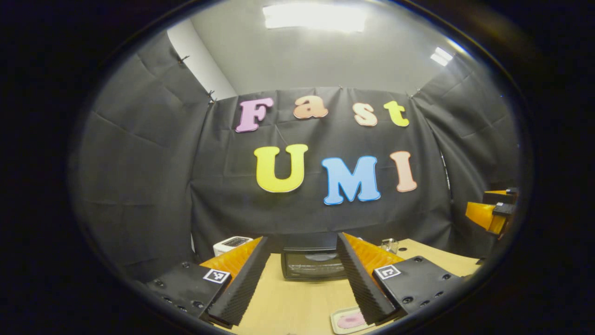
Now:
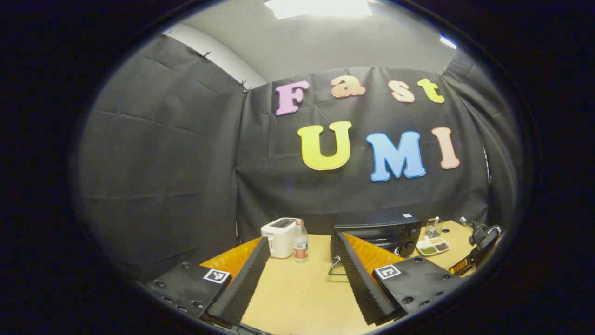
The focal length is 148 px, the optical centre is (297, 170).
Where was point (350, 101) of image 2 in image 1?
[310, 123]
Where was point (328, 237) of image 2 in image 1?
[279, 257]
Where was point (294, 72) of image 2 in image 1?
[264, 87]
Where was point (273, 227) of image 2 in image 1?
[225, 246]
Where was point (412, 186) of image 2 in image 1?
[366, 209]
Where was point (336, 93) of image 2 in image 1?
[298, 114]
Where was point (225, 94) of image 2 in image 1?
[190, 103]
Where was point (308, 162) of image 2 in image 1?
[262, 183]
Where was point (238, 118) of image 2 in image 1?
[199, 130]
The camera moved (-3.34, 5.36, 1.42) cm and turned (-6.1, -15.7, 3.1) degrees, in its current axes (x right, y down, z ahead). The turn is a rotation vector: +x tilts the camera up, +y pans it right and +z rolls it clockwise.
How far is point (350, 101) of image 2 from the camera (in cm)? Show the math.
Match in image 1: (310, 123)
Lens distortion: too large to triangulate
Depth by eye ≈ 92.9 cm
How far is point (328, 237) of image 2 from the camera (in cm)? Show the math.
Match in image 1: (279, 257)
Lens distortion: too large to triangulate
Depth by eye ≈ 79.1 cm
